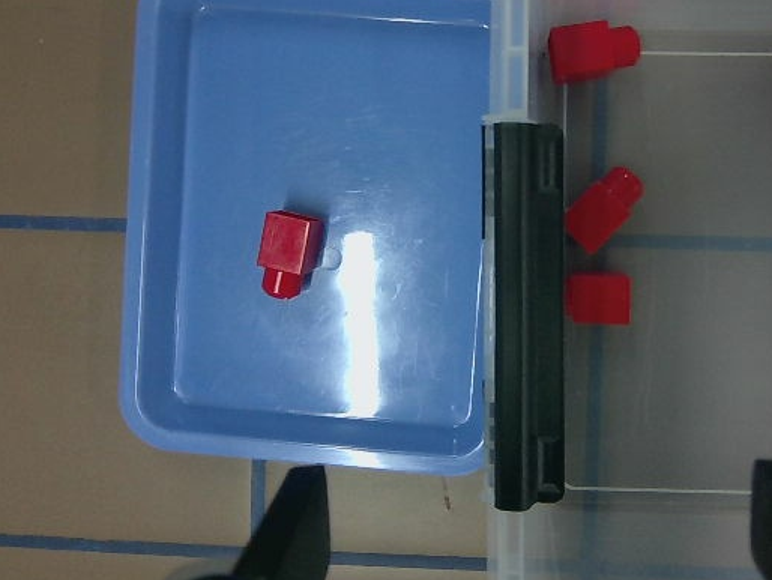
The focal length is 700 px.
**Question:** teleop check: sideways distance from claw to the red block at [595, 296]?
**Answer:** Probably 5.5 cm right.

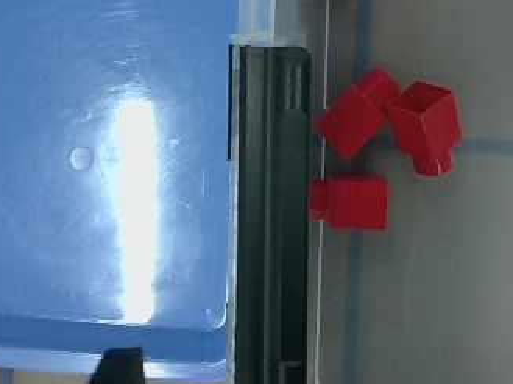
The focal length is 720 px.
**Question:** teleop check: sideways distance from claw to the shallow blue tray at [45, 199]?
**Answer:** Probably 19.2 cm left.

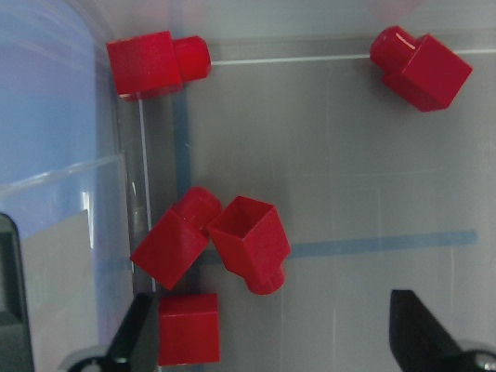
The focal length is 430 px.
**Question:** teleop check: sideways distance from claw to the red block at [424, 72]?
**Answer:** Probably 10.2 cm right.

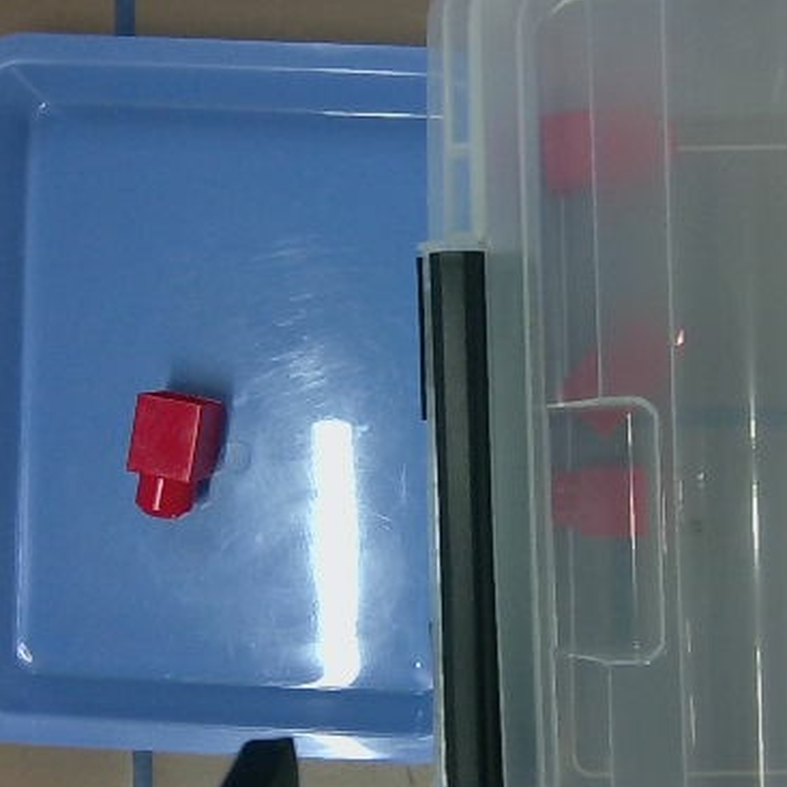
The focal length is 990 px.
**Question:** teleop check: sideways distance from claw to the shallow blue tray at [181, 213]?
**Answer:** Probably 17.9 cm left.

